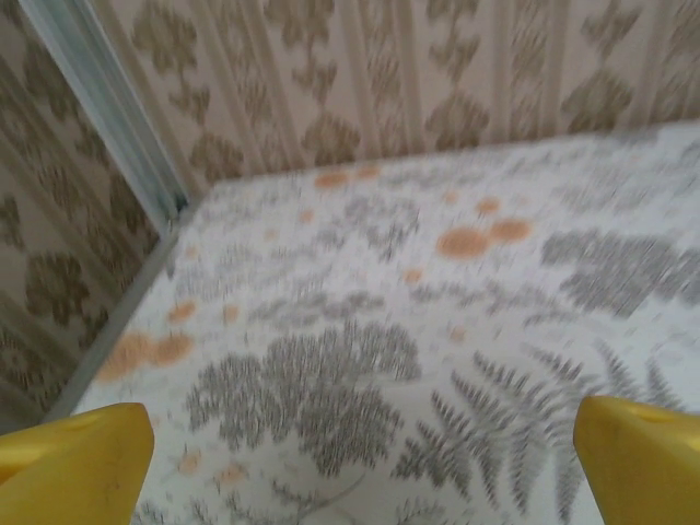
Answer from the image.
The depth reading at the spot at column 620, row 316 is 266 mm.
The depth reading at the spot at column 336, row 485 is 222 mm.
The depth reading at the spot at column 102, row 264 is 440 mm.
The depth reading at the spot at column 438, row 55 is 418 mm.
